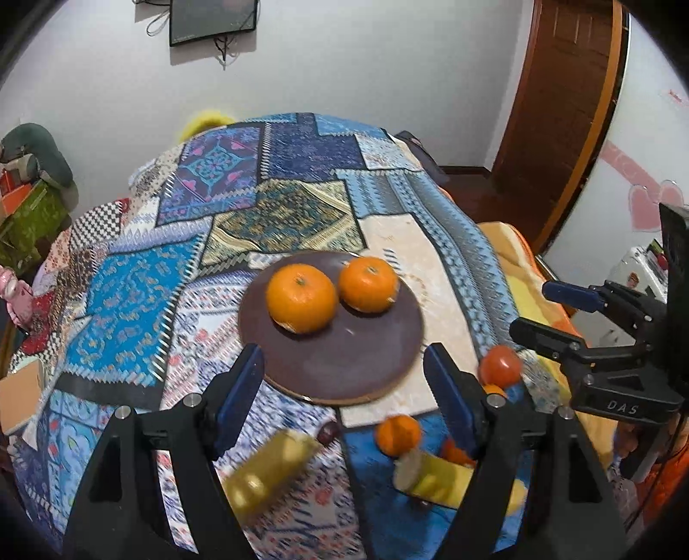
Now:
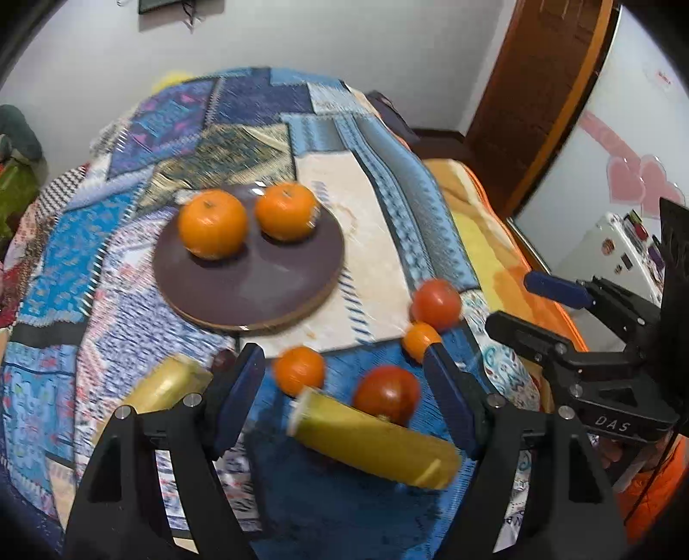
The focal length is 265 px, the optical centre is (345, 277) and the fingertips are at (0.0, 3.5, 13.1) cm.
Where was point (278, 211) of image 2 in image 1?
[365, 287]
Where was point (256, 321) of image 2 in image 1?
[357, 395]
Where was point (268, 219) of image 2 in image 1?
[354, 293]
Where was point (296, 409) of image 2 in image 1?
[400, 467]
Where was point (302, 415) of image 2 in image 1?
[408, 472]
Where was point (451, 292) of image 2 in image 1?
[512, 354]
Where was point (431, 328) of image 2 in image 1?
[498, 389]
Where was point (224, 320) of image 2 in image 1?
[324, 394]
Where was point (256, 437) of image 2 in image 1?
[364, 494]
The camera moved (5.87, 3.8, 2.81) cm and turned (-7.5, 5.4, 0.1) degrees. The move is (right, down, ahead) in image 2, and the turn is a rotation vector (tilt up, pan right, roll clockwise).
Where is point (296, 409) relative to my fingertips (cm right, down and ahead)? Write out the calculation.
Same point in image 1: (400, 467)
Lens distortion: too large to triangulate
Depth ≈ 13.7 cm
Right of the camera ≈ -2.8 cm
Down from the camera ≈ 7.5 cm
Offset = (right, down, depth) - fingertips = (-2.8, 7.5, 13.7) - (0.0, 3.5, 13.1) = (-2.8, 4.0, 0.6) cm
If I closed now, would that point be between the fingertips? no
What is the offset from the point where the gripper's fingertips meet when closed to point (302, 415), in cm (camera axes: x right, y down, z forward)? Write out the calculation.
Same point in image 1: (408, 472)
Lens distortion: too large to triangulate
Depth ≈ 13.3 cm
Right of the camera ≈ -2.4 cm
Down from the camera ≈ 7.7 cm
Offset = (right, down, depth) - fingertips = (-2.4, 7.7, 13.3) - (0.0, 3.5, 13.1) = (-2.4, 4.2, 0.2) cm
If I closed now, would that point be between the fingertips? no
